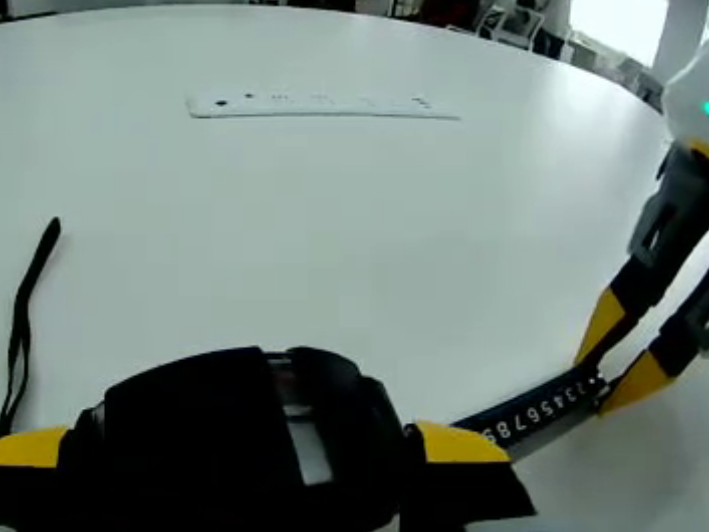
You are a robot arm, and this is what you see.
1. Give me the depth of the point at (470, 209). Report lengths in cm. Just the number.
31.0
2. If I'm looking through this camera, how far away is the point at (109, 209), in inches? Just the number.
8.5
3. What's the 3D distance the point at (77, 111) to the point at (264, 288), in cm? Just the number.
26.1
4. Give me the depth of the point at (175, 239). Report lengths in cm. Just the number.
21.1
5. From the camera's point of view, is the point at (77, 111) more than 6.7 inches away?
Yep.
